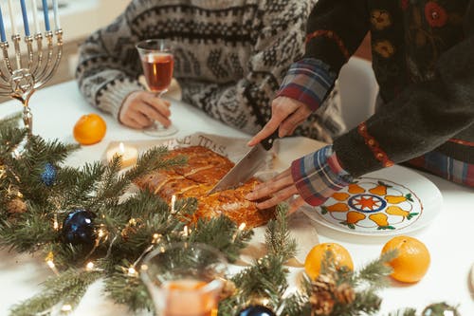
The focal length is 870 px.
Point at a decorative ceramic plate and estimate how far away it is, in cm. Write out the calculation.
Position in the image: (381, 204)
Edge pixels: (307, 214), (440, 195)
Size in pixels = √((440 - 307)² + (214 - 195)²) = 134 px
True size ≈ 24.4 cm
Depth = focal length × true size / size in pixels = 870 × 24.4 / 134 = 158.4 cm
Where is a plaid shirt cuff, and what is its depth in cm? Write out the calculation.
Position in the image: (319, 176)
Edge pixels: (297, 188), (339, 164)
Size in pixels = √((339 - 297)² + (188 - 164)²) = 48 px
True size ≈ 8.3 cm
Depth = focal length × true size / size in pixels = 870 × 8.3 / 48 = 150.4 cm
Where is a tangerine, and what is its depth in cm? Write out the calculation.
Position in the image: (408, 258)
Edge pixels: (397, 236), (418, 280)
Size in pixels = √((418 - 397)² + (280 - 236)²) = 49 px
True size ≈ 7.7 cm
Depth = focal length × true size / size in pixels = 870 × 7.7 / 49 = 136.7 cm
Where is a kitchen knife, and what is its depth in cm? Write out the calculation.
Position in the image: (246, 165)
Edge pixels: (208, 194), (277, 136)
Size in pixels = √((277 - 208)² + (194 - 136)²) = 90 px
True size ≈ 16.9 cm
Depth = focal length × true size / size in pixels = 870 × 16.9 / 90 = 163.4 cm
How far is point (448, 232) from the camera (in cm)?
152.9
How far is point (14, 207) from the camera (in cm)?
147.3
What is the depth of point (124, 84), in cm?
201.2
